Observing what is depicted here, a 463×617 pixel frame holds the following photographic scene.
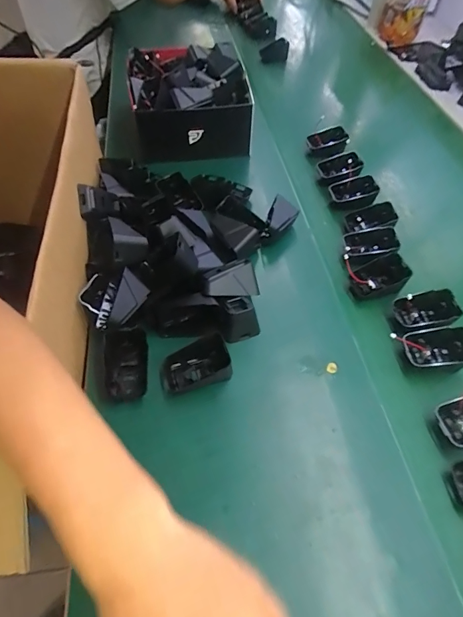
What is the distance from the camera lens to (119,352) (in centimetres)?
41.6

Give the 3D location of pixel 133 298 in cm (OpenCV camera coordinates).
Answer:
(-10.2, -1.1, 41.6)

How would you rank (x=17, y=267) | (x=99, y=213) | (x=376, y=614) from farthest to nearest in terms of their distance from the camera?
(x=17, y=267), (x=99, y=213), (x=376, y=614)

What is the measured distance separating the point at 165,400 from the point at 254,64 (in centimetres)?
94.5

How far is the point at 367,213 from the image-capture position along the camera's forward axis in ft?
1.907

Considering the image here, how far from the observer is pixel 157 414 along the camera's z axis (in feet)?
1.265

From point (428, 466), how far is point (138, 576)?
0.299m

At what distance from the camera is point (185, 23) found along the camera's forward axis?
3.691 feet

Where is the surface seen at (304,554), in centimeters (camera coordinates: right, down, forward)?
(5.9, 20.0, 33.2)

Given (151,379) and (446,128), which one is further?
(446,128)

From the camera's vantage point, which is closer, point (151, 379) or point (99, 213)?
point (151, 379)

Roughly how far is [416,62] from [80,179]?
0.915 metres

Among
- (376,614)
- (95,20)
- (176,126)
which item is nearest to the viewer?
(376,614)

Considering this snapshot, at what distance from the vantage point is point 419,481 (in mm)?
375

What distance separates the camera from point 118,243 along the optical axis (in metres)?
0.427

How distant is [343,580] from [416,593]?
2.19 inches

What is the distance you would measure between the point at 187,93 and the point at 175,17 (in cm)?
67.2

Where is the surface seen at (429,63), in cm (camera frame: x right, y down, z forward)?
(47.3, -58.7, 95.4)

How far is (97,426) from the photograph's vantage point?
0.246 m

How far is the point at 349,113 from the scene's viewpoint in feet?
4.296

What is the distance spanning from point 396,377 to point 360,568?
0.193m

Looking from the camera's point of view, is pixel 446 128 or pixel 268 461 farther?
pixel 446 128

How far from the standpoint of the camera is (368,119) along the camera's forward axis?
1.211 meters
